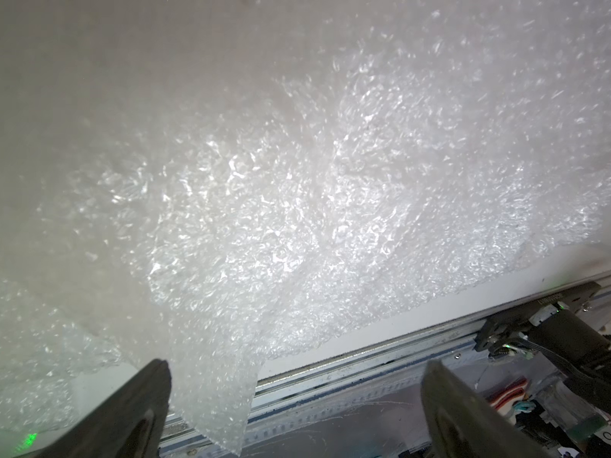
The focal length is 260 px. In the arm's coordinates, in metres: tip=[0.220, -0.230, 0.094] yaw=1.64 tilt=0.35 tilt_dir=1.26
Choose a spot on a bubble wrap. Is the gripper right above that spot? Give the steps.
Bubble wrap: pixel (230, 177)
Going straight down, the gripper lands at: (254, 241)
Offset right in the picture ≈ -0.009 m
Offset up in the picture ≈ 0.042 m
Picture right, in the arm's axes = (cos(yaw), sin(yaw)) = (cos(1.64), sin(1.64)) = (-0.069, 0.998)
Picture up, in the arm's axes = (-sin(yaw), cos(yaw)) = (-0.998, -0.069)
Move = offset right * picture right + offset up * picture up = -0.009 * (-0.069, 0.998) + 0.042 * (-0.998, -0.069) = (-0.041, -0.012) m
New position = tip + move = (0.220, -0.230) + (-0.041, -0.012) = (0.179, -0.242) m
Length of the move = sqrt((-0.041)^2 + (-0.012)^2) = 0.043 m
Lined up (within 0.02 m)? 0.043 >= 0.02, so no
